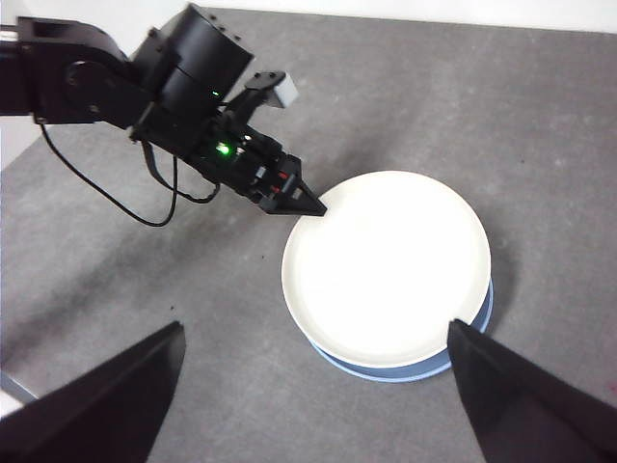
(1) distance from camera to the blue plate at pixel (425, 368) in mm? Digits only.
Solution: 396
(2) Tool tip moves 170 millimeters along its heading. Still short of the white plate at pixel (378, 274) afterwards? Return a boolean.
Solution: true
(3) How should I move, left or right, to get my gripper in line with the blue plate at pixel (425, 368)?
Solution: right
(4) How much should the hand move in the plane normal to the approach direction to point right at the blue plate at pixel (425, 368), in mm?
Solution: 99 right and 189 down
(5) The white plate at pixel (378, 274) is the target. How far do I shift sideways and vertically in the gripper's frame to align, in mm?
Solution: 62 right and 128 down
